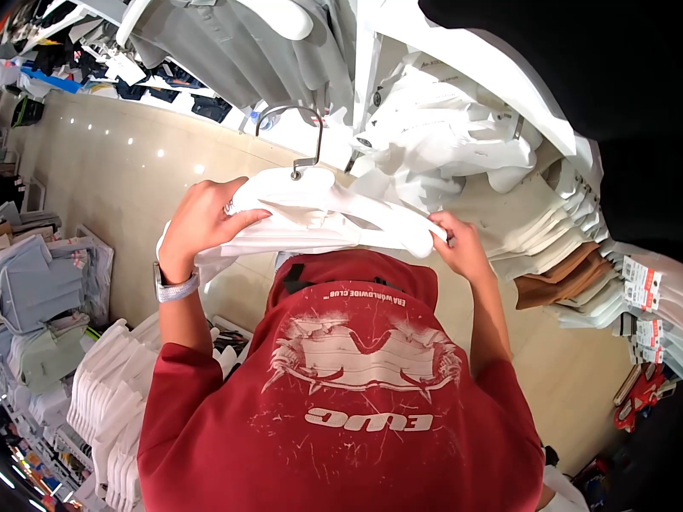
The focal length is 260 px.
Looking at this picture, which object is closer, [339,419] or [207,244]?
[339,419]

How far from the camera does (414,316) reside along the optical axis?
34.8 centimetres

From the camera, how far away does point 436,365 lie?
0.262 m

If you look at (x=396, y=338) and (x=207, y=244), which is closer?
(x=207, y=244)

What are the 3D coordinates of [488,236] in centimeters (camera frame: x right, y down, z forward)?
(41.7, -5.7, 65.7)

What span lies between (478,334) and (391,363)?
0.229m

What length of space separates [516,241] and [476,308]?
28.4 centimetres

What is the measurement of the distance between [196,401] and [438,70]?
2.421 feet

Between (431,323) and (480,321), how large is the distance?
0.109 m

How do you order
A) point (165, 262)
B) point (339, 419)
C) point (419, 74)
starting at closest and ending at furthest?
point (339, 419) < point (165, 262) < point (419, 74)

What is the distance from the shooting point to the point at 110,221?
1.410 m

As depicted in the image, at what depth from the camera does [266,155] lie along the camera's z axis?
4.450ft

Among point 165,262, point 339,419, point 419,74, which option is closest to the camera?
point 339,419

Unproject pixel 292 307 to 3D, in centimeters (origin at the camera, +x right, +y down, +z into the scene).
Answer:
(-6.6, 7.1, 34.7)

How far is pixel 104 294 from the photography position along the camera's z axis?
1457mm

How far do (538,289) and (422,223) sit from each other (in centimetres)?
65.2

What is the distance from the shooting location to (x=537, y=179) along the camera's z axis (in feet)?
1.750

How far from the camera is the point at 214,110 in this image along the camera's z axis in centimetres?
113.3

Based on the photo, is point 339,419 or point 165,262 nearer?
point 339,419

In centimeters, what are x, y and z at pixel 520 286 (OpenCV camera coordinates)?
(62.6, 10.1, 74.9)

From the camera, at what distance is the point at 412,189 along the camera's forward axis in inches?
49.17

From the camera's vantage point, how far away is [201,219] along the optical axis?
24.6 cm

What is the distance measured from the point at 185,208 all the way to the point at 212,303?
4.639 feet
